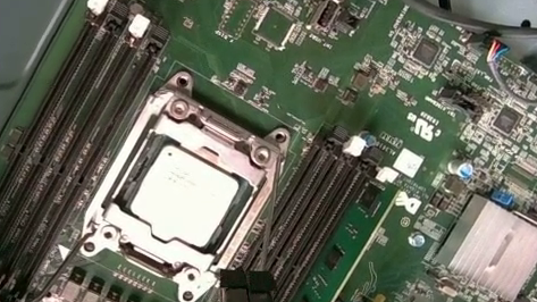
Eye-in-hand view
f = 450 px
Question: Before I do anything, I need to know how wide the finned heat sink is.
A. 1.9 inches
B. 0.9 inches
C. 0.4 inches
Answer: A

Question: What's the distance between the finned heat sink seen at column 492, row 250 and the cpu cover seen at column 259, row 177?
A. 10.5 inches
B. 2.4 inches
C. 1.2 inches
D. 5.0 inches
Answer: D

